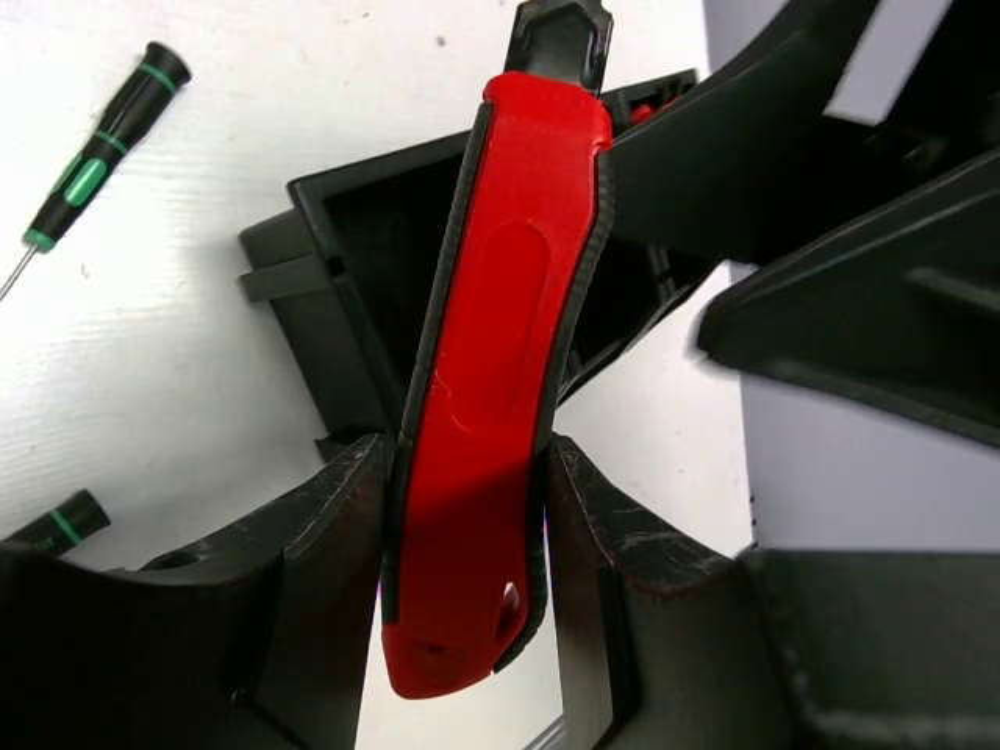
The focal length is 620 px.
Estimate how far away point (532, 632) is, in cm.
14.1
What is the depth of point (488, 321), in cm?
12.3
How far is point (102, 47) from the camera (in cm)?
25.1
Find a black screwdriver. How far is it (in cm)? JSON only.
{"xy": [161, 74], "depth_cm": 25.4}
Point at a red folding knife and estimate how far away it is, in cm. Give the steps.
Pixel: (528, 225)
Edges: (422, 335), (564, 359)
Size in pixels = sqrt((564 - 422)^2 + (359 - 335)^2) = 144 px
Physical size ≈ 2.9 cm
Distance from the camera = focal length * physical size / size in pixels = 620 * 2.9 / 144 = 12.5 cm
